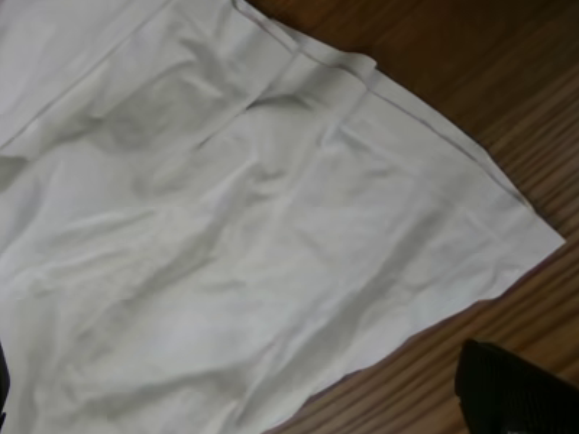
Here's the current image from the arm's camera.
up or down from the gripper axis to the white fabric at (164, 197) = down
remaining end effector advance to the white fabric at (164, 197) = 20.0 centimeters
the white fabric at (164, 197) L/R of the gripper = left
